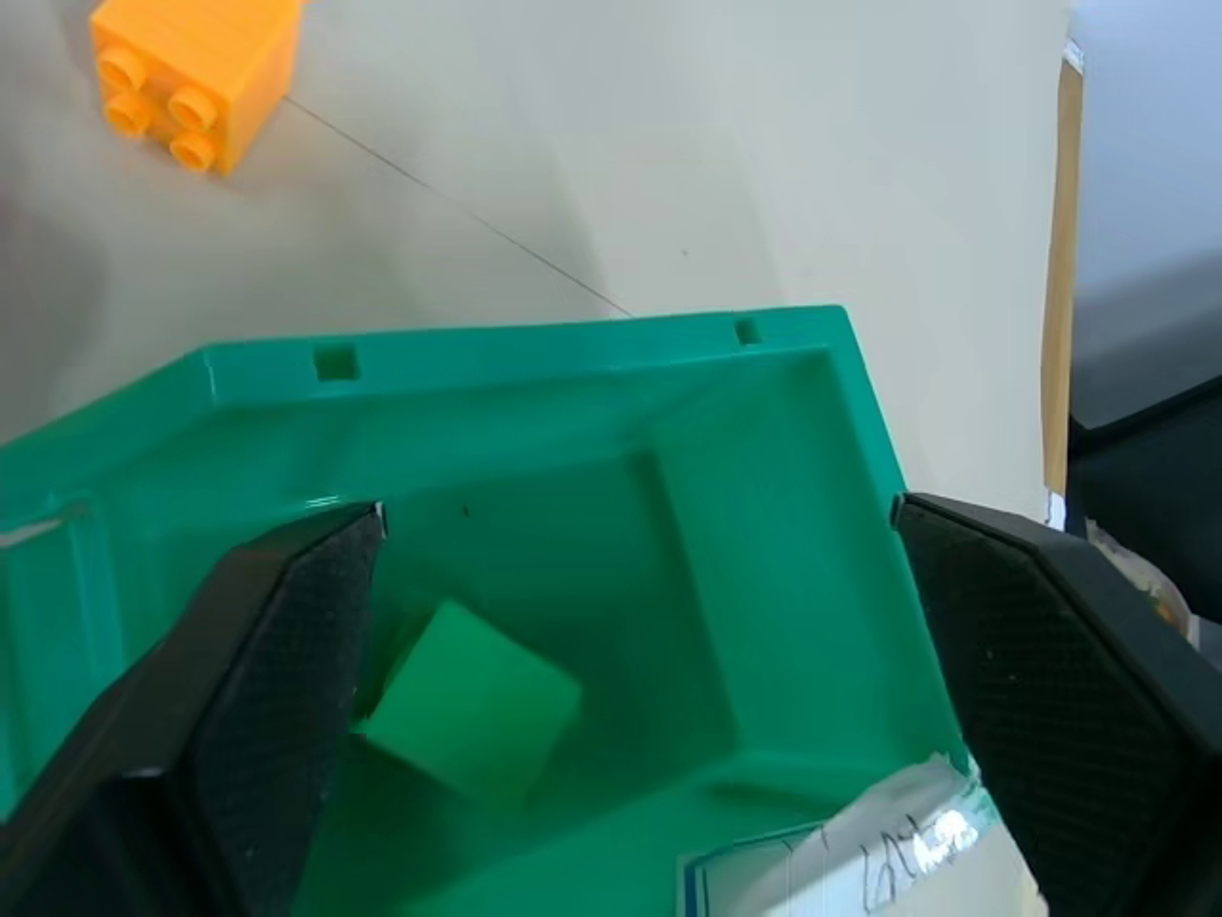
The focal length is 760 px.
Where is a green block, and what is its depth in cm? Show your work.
Location: (472, 707)
Endpoints: (396, 663), (552, 751)
Size in the image = √((552 − 396)² + (751 − 663)²) = 179 px
True size ≈ 4.0 cm
Distance = focal length × true size ÷ size in the image = 760 × 4.0 ÷ 179 = 17.0 cm
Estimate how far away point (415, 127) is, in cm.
22.1
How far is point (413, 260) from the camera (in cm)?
20.9
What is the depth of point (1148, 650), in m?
0.062
